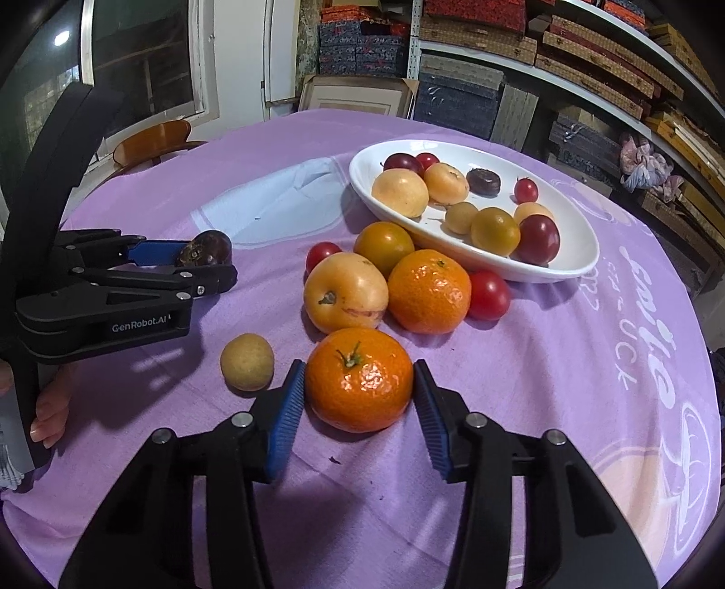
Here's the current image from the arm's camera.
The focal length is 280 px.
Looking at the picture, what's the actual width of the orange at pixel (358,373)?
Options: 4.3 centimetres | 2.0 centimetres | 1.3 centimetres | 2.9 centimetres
4.3 centimetres
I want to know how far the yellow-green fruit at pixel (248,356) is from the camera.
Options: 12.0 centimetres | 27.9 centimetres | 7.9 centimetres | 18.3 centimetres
12.0 centimetres
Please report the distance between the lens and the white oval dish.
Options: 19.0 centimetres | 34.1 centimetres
19.0 centimetres
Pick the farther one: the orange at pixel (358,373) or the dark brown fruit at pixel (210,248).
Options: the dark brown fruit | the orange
the dark brown fruit
